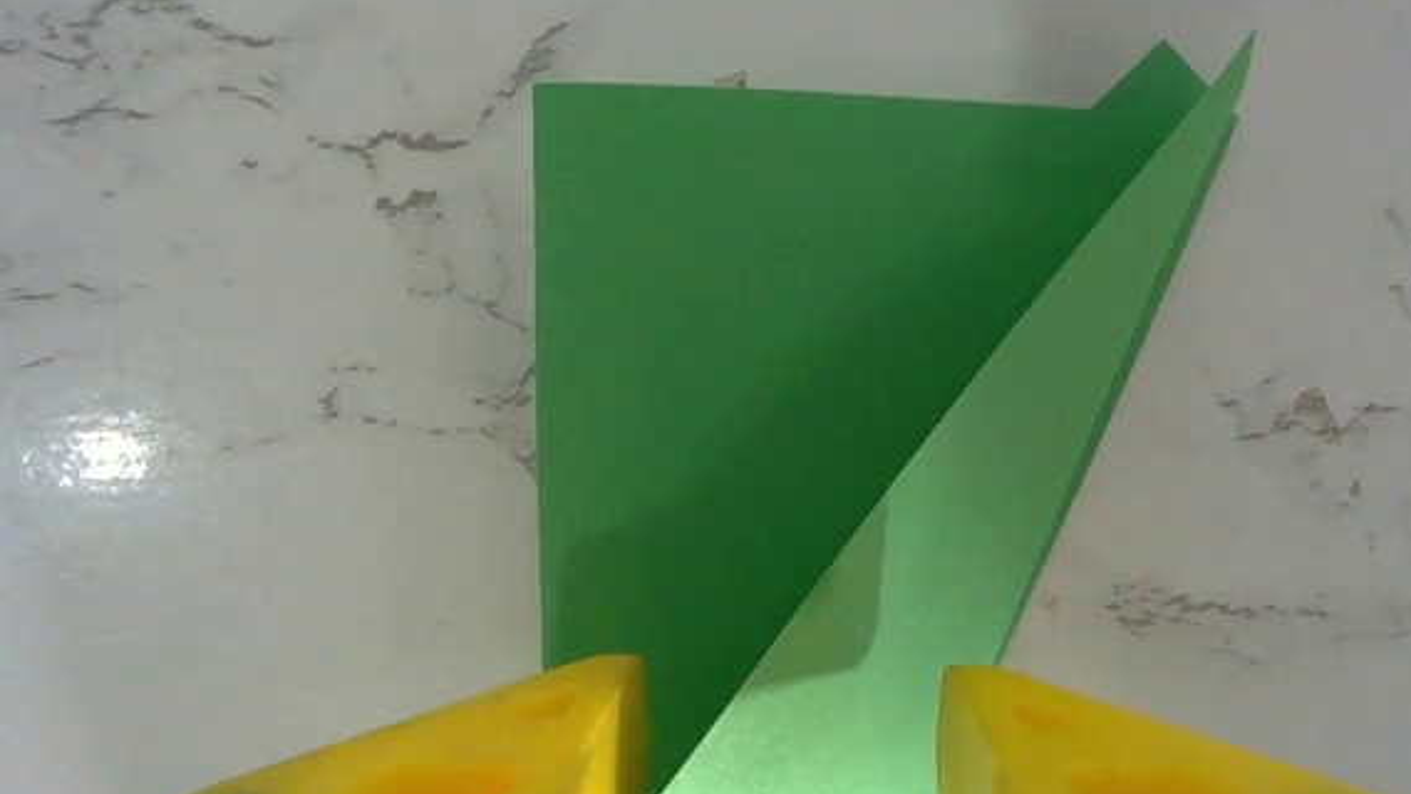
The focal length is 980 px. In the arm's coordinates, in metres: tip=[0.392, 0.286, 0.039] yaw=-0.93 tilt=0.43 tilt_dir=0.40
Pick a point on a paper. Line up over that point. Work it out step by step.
Paper: pixel (789, 279)
Spot straight below the gripper: (788, 672)
Offset right in the picture ≈ 0.000 m
Offset up in the picture ≈ 0.042 m
Picture right, in the arm's axes = (cos(yaw), sin(yaw)) = (cos(-0.93), sin(-0.93)) = (0.598, -0.802)
Picture up, in the arm's axes = (-sin(yaw), cos(yaw)) = (0.802, 0.598)
Move = offset right × picture right + offset up × picture up = 0.000 × (0.598, -0.802) + 0.042 × (0.802, 0.598) = (0.034, 0.025) m
New position = tip + move = (0.392, 0.286) + (0.034, 0.025) = (0.426, 0.311) m
Length of the move = √(0.034² + 0.025²) = 0.042 m
Already lined up (within 0.02 m)? 0.042 ≥ 0.02, so no
